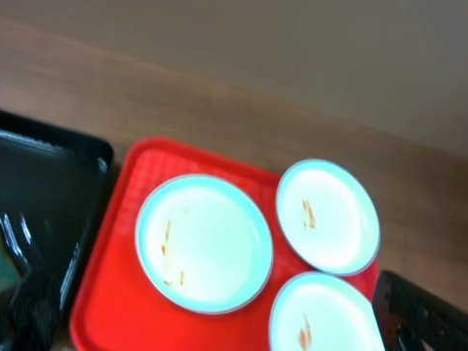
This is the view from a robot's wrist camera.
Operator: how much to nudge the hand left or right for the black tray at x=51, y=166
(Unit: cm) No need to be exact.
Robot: Close to 21 centimeters to the left.
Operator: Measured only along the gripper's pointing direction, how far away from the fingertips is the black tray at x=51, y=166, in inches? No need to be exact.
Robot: Close to 12 inches.
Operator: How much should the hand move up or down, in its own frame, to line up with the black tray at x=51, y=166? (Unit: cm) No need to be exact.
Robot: You'd move 10 centimeters down.
